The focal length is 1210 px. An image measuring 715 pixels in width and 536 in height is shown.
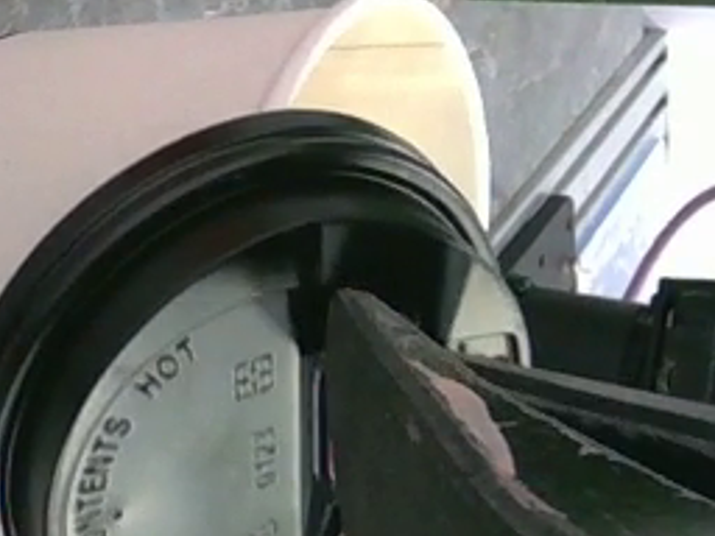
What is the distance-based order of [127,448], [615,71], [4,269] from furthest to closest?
[615,71], [4,269], [127,448]

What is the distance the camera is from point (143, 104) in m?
0.178

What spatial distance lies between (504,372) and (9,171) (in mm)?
87

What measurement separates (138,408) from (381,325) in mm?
41

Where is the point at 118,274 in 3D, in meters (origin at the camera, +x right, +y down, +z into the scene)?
(-0.031, 0.001, 0.154)

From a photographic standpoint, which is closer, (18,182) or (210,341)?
(210,341)

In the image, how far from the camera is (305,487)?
181 mm

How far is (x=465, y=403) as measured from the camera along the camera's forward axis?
0.361 ft

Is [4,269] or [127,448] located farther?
[4,269]

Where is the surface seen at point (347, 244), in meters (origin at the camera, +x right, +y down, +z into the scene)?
(-0.002, -0.003, 0.168)

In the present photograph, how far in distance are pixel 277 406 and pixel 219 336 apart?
0.017 m

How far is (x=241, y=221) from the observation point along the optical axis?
0.517 feet

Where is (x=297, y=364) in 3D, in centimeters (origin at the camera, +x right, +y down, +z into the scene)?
(-0.9, 1.3, 17.2)

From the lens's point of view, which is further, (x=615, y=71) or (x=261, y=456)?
(x=615, y=71)

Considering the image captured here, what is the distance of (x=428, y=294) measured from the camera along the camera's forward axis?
180mm

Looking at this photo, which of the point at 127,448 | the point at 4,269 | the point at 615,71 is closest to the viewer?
the point at 127,448

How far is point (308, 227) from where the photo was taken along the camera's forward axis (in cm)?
16.3

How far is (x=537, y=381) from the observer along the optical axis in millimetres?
141

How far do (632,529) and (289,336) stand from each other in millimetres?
90

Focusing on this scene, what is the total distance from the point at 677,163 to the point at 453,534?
774mm

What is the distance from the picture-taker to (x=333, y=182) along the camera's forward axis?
16.7 cm

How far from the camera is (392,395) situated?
4.57 inches

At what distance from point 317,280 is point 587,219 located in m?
0.543
